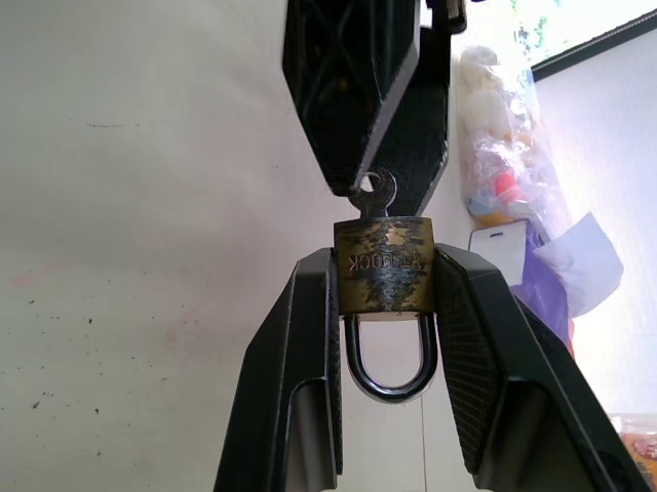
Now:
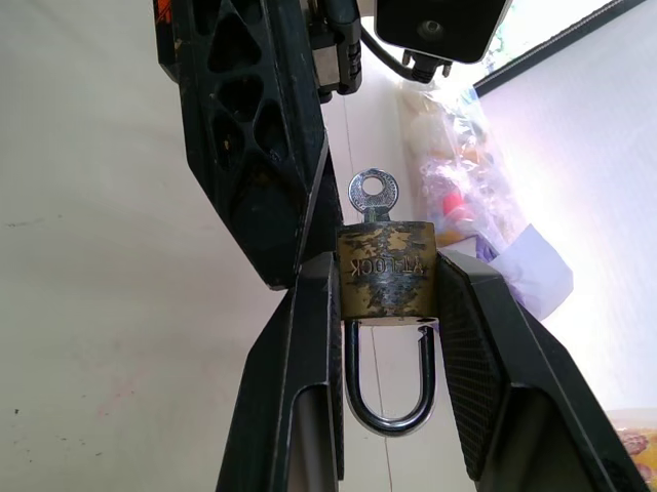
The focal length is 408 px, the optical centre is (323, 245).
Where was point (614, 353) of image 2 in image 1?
[640, 359]
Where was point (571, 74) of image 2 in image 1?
[630, 69]
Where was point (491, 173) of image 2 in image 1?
[541, 160]
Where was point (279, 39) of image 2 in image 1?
moved
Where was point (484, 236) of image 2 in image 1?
[538, 219]
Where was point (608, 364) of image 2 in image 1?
[632, 370]
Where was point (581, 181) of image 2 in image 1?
[627, 182]
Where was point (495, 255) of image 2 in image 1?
[544, 242]
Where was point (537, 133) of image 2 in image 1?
[585, 128]
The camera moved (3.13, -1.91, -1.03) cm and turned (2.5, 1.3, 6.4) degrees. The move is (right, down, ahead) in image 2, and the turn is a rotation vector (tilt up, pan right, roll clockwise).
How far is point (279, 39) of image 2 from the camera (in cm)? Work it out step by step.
Same point in image 1: it moved, so can't triangulate
Depth ≈ 8.1 cm
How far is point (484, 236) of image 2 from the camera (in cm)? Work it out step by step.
Same point in image 1: (538, 219)
Lens distortion: small
Corrected for the turn = (538, 219) rotated by (-2.5, -1.3, -6.4) degrees = (523, 214)
Disparity in x = 523 − 484 = 39 px
Pixels from centre = 523 − 323 = 200 px
Depth = (focal length × move right − pixels from centre × move ahead) ÷ disparity = (408 × 3.13 − 200 × (-1.03)) ÷ 39 = (1277.04 − (-206)) ÷ 39 = 1483.04 ÷ 39 = 38.0 cm
